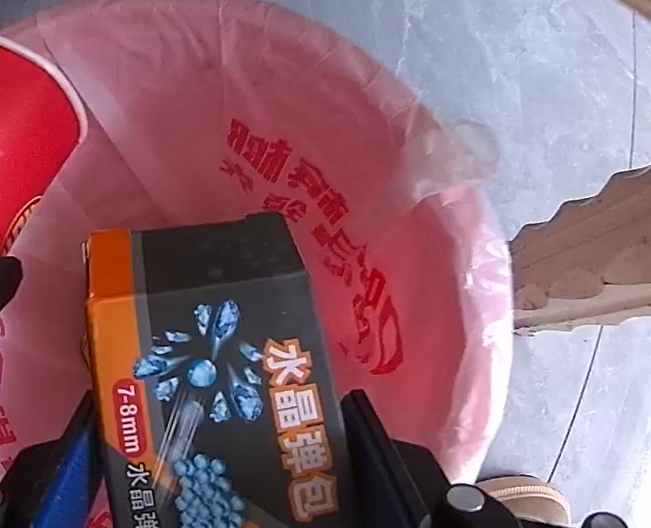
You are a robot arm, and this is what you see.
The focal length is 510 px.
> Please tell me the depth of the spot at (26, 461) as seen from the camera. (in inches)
3.1 inches
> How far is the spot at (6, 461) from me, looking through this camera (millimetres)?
206 millimetres
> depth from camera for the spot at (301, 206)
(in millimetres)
276 millimetres
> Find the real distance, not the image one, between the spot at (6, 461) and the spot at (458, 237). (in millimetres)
234 millimetres
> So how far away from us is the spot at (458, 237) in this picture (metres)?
0.161 metres
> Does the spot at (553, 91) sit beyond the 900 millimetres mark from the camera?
no
